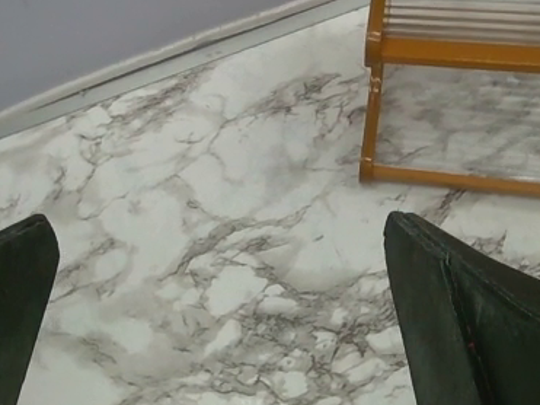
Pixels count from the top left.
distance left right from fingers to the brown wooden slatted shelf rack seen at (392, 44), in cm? 11.6 cm to the right
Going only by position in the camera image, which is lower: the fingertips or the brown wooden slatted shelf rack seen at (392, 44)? the fingertips
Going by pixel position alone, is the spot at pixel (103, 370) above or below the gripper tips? below
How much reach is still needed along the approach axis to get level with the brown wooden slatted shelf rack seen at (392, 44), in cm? 24.7 cm
